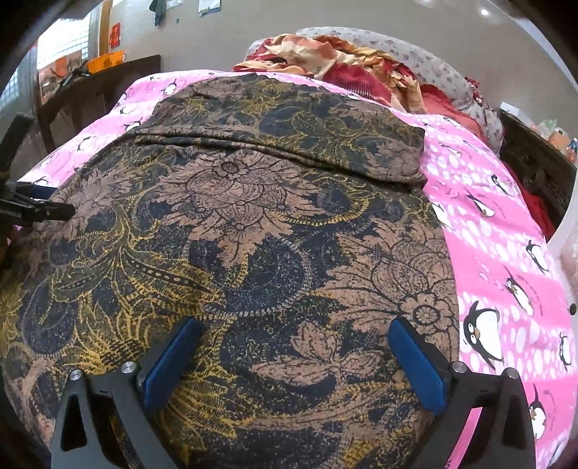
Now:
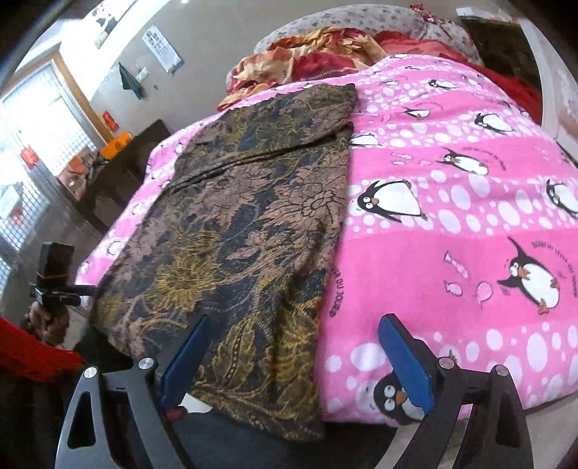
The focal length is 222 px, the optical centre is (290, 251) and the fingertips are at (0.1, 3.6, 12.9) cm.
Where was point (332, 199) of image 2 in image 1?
[452, 322]
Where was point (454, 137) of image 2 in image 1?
[511, 258]
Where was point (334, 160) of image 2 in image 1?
[430, 238]
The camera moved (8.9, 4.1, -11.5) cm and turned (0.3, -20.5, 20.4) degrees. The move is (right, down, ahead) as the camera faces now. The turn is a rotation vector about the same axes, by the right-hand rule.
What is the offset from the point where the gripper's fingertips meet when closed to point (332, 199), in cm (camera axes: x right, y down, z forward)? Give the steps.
In image 1: (452, 322)
Lens distortion: too large to triangulate
Estimated depth: about 17.8 cm
Right of the camera: about 3.5 cm
Down from the camera: about -4.3 cm
From the fingertips = (right, down, depth) - fingertips = (3.5, -4.3, 17.8) - (0.1, 3.6, 12.9) = (3.4, -7.9, 4.9) cm
Between the fingers? no
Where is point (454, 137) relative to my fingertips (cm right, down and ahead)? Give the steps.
In image 1: (511, 258)
Lens distortion: too large to triangulate
Estimated depth: about 17.1 cm
Right of the camera: about 18.2 cm
Down from the camera: about -12.7 cm
From the fingertips = (right, down, depth) - fingertips = (18.2, -12.7, 17.1) - (0.1, 3.6, 12.9) = (18.1, -16.3, 4.2) cm
Between the fingers? no
